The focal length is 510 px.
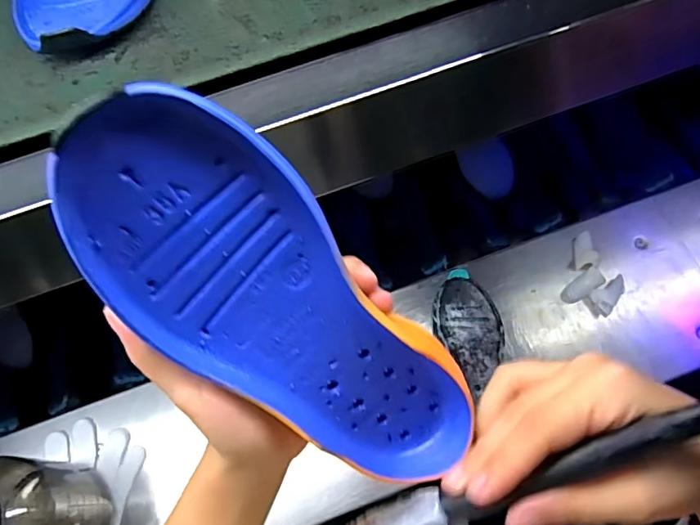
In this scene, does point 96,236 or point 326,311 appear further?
point 326,311

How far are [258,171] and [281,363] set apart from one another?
94 millimetres

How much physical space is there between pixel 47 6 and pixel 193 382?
305 mm

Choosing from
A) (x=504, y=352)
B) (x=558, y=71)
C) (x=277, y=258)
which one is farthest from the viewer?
(x=558, y=71)

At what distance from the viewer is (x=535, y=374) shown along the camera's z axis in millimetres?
238

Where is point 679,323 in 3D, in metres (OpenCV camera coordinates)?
(0.440, 0.081, 0.686)

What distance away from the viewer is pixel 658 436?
19.6 cm

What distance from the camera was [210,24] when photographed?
366mm

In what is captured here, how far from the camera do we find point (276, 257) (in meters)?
0.229

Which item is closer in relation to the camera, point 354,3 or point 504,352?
point 354,3

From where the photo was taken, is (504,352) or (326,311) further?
(504,352)

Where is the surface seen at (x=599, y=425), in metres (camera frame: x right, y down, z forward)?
(0.099, 0.065, 0.203)

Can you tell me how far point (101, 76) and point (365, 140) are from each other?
1.655ft

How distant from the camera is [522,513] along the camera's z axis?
0.213 meters

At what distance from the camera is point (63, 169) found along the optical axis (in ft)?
0.563

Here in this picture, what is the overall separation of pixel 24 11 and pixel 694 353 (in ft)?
2.611

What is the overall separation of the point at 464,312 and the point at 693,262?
1.111 ft

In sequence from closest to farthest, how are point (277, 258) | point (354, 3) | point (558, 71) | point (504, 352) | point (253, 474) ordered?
1. point (277, 258)
2. point (253, 474)
3. point (354, 3)
4. point (504, 352)
5. point (558, 71)

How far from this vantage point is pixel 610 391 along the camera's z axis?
0.206m

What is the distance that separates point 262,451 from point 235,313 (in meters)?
0.072

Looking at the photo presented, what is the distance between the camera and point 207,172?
20.3cm

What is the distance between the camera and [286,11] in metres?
0.365

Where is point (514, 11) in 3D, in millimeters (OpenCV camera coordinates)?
(110, -168, 344)
